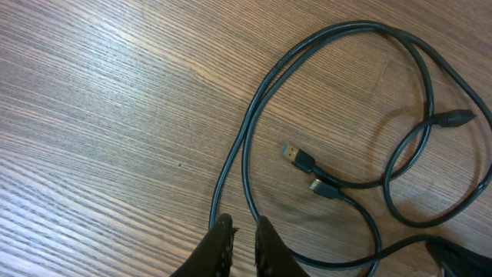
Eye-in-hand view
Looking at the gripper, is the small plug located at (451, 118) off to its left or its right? right
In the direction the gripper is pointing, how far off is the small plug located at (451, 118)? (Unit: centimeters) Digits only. 15.4
